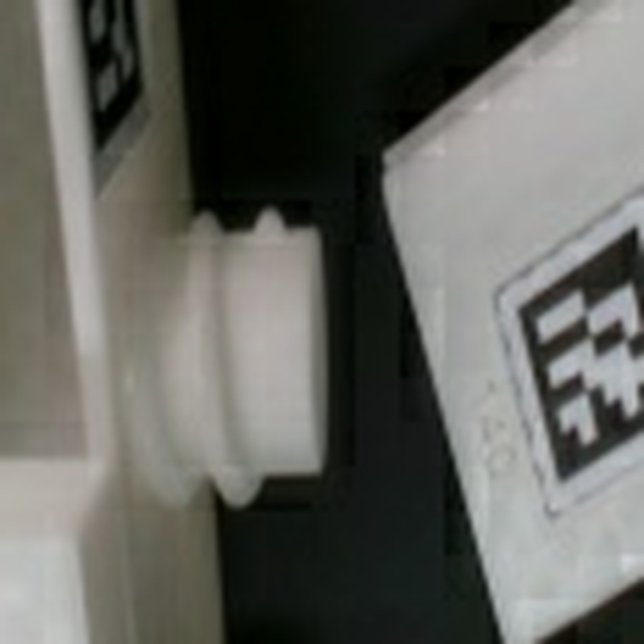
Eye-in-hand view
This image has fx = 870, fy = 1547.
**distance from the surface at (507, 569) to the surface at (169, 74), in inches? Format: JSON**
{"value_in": 2.9}

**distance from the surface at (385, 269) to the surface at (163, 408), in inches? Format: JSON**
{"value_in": 1.9}

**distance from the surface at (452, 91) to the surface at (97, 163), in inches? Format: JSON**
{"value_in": 2.4}

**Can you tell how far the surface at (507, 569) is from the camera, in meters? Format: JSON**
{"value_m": 0.149}

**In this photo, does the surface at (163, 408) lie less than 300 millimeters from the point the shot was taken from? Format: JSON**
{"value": true}

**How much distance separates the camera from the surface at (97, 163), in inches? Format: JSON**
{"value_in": 4.4}

